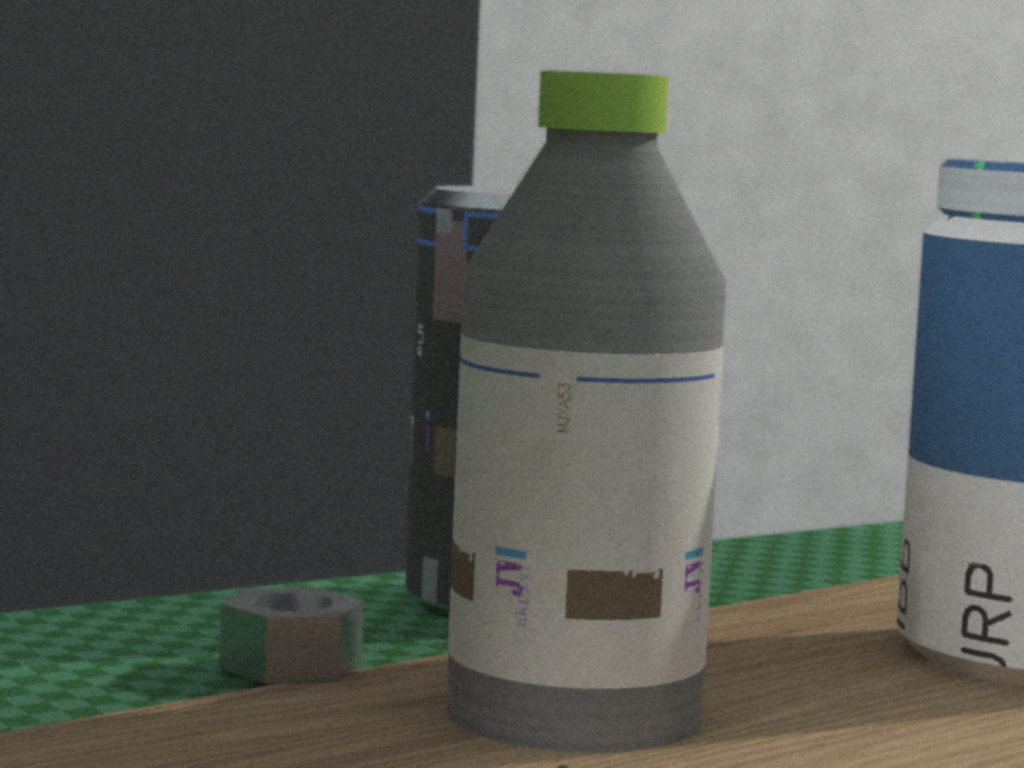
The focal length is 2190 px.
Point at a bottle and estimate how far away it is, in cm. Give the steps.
Pixel: (587, 439)
Opposite edges: (572, 751), (604, 73)
Size in the image = √((604 - 572)² + (751 - 73)²) = 679 px
Physical size ≈ 15.3 cm
Distance = focal length × physical size / size in the image = 2190 × 15.3 / 679 = 49.3 cm
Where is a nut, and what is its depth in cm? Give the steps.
Pixel: (291, 635)
Opposite edges: (220, 635), (362, 635)
Size in the image = 362 - 220 = 142 px
Physical size ≈ 3.6 cm
Distance = focal length × physical size / size in the image = 2190 × 3.6 / 142 = 55.5 cm
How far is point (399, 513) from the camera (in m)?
1.071
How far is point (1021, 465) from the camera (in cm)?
56.3
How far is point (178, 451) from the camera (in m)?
0.997
